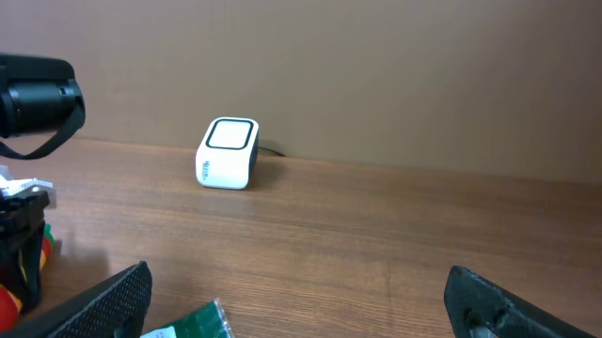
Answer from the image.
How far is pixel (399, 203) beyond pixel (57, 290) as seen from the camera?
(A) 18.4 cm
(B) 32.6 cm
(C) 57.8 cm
A
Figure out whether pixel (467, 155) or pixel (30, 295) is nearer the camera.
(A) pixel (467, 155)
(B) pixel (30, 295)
B
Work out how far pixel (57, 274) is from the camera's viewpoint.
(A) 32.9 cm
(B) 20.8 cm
A
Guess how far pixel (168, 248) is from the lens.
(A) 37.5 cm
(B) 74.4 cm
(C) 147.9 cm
A
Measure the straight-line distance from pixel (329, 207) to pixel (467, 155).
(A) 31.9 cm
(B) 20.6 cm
A
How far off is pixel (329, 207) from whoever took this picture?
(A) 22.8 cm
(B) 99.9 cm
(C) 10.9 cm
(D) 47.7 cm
D
